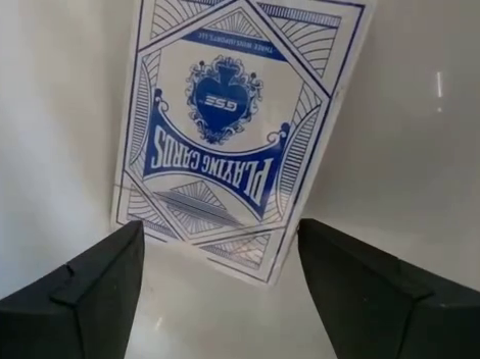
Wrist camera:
The blue-backed playing-card box located at (236, 130) lies roughly 0.035 m from the fingertips.
